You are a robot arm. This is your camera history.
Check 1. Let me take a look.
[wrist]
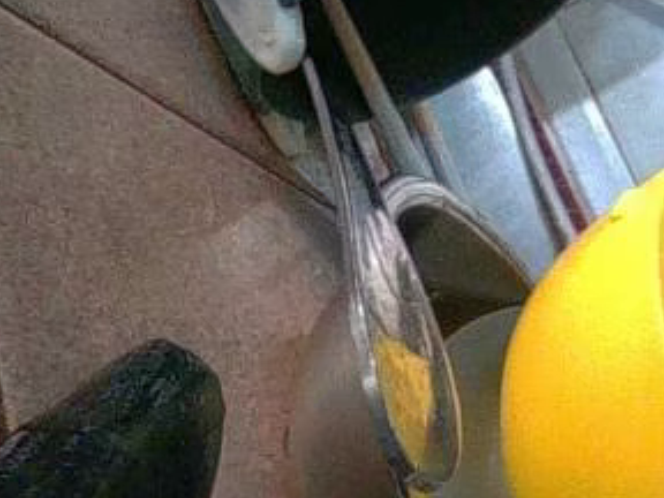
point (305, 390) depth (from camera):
150 millimetres
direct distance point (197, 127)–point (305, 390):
58 millimetres
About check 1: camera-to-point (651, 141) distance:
653 millimetres
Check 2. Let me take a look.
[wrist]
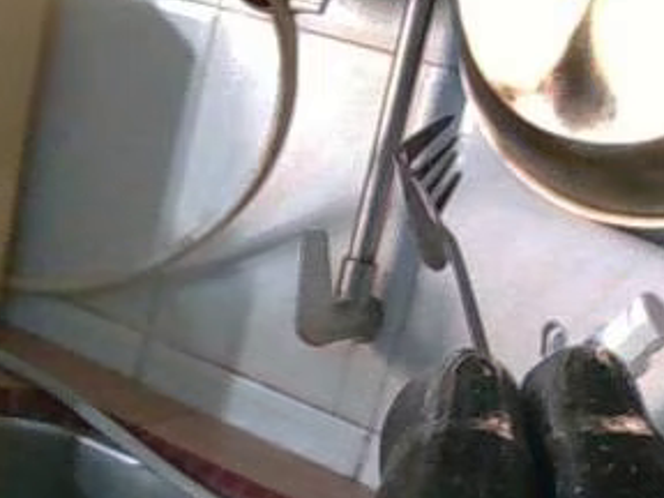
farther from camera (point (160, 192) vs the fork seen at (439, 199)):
point (160, 192)
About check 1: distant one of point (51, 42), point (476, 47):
point (476, 47)
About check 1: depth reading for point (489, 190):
595 millimetres
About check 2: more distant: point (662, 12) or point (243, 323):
point (243, 323)
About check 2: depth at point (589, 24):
462 millimetres
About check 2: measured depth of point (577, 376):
81 millimetres
